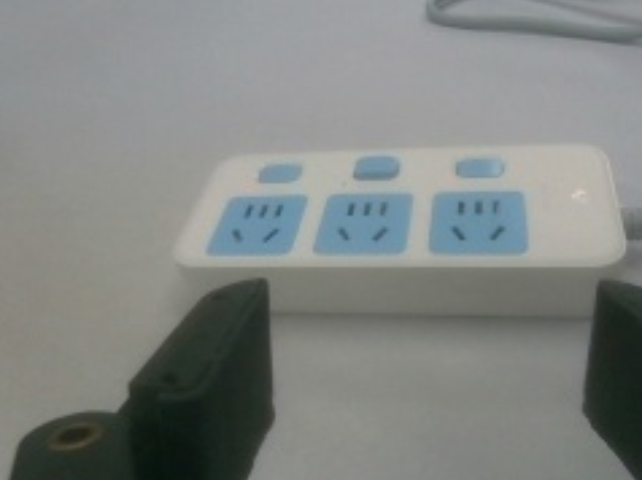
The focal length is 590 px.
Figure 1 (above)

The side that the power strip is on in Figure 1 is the right.
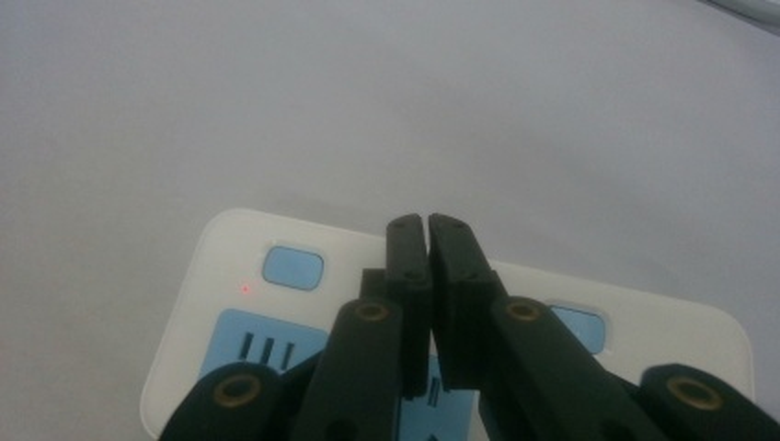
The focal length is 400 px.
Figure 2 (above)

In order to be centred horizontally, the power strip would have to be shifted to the right.
